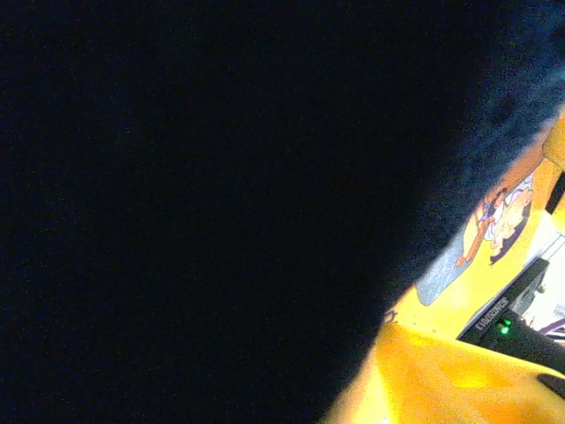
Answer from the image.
true distance the spot at (540, 282) to the spot at (478, 344): 5.0 inches.
Euclidean distance the spot at (489, 355) to the spot at (516, 385): 0.4 inches.
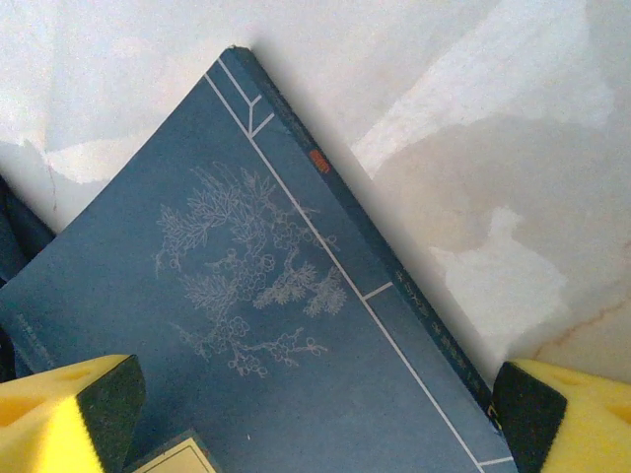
true distance the spot at (207, 365) to the spot at (249, 149): 2.8 inches.
Euclidean distance the spot at (295, 237) to the spot at (562, 132): 2.4 inches.
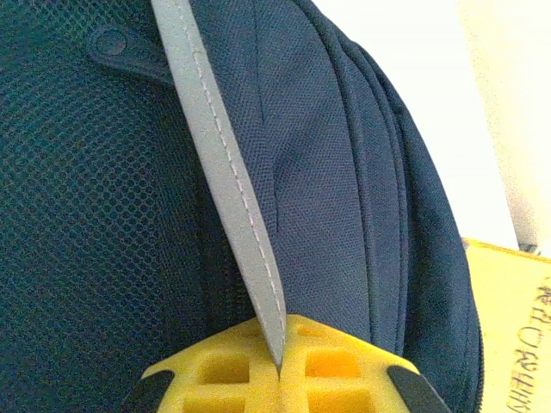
true distance the spot at (27, 325) to the spot at (338, 15): 14.4 inches.
Euclidean distance the spot at (331, 270) to the spot at (446, 92): 17.6 inches.
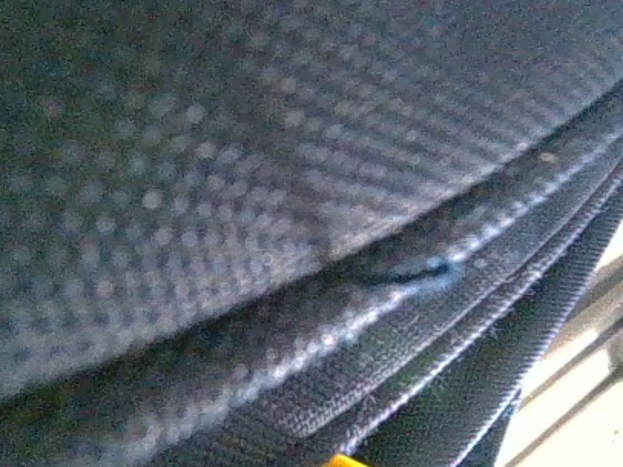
true distance the spot at (573, 370) to the spot at (574, 417): 1.2 inches.
Euclidean distance the spot at (573, 294) to the spot at (597, 378): 8.9 inches.
